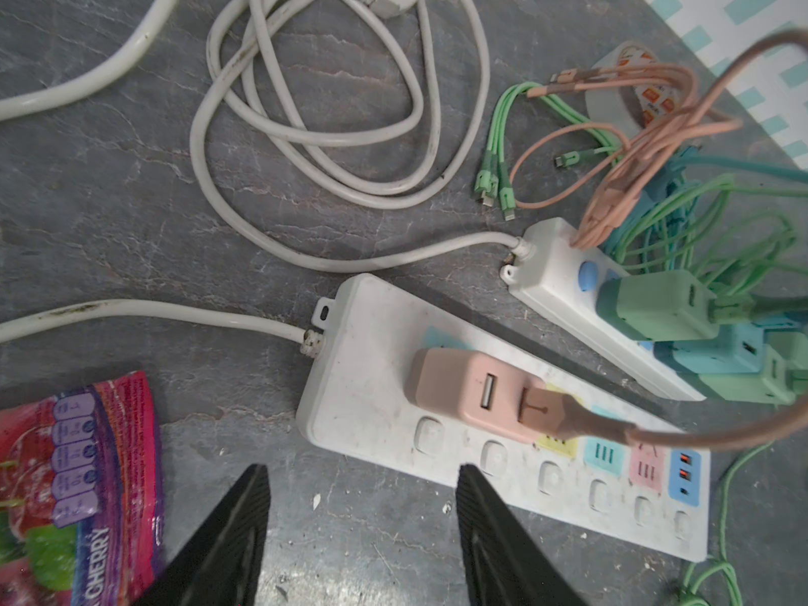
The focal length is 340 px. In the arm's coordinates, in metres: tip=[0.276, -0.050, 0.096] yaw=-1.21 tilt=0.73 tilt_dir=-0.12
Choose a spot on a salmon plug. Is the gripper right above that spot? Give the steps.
Salmon plug: pixel (461, 391)
Where the gripper would land: (308, 440)
Error right in the image ≈ 0.046 m
Error up in the image ≈ 0.021 m
Image right, in the arm's axes = (cos(yaw), sin(yaw)) = (cos(-1.21), sin(-1.21)) = (0.353, -0.936)
Image up, in the arm's axes = (-sin(yaw), cos(yaw)) = (0.936, 0.353)
Move = error right × image right + error up × image up = 0.046 × (0.353, -0.936) + 0.021 × (0.936, 0.353) = (0.036, -0.036) m
New position = tip + move = (0.276, -0.050) + (0.036, -0.036) = (0.312, -0.086) m
Length of the move = √(0.036² + (-0.036)²) = 0.051 m
Lined up (within 0.02 m)? 0.051 ≥ 0.02, so no
